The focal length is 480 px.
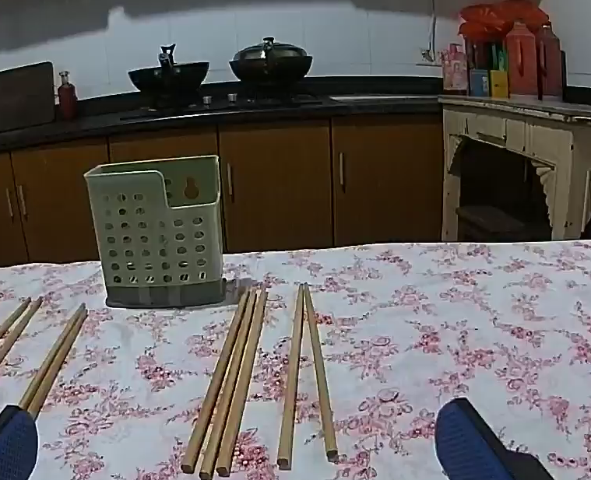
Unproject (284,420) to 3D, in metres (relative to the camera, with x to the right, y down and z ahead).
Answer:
(-0.006, 0.121, 0.309)

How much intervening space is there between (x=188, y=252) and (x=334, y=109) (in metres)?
1.231

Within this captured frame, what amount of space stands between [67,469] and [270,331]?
224mm

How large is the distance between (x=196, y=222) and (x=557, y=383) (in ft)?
1.179

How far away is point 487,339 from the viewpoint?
40.4 centimetres

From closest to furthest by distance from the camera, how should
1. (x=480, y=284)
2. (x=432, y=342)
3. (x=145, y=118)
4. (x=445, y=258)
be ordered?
(x=432, y=342)
(x=480, y=284)
(x=445, y=258)
(x=145, y=118)

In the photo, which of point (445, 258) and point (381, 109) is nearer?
point (445, 258)

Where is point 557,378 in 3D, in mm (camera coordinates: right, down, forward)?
(217, 108, 340)

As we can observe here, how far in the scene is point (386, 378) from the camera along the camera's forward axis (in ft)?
1.165

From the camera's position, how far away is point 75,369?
36.7 centimetres

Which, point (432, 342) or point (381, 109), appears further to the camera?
point (381, 109)

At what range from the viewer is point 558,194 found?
926 millimetres

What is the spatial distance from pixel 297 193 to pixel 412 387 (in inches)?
53.08

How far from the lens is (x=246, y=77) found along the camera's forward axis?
1763 mm

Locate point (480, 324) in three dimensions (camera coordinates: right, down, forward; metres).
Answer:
(0.181, 0.079, 0.438)

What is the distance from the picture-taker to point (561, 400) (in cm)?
30.9

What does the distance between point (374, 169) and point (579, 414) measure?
1.419 m

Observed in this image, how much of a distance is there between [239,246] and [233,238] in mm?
37

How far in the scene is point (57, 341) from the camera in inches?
15.77

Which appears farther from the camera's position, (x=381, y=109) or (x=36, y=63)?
(x=36, y=63)

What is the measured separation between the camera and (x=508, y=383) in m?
0.340

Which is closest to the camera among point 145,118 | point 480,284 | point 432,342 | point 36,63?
point 432,342

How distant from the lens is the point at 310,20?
6.591ft
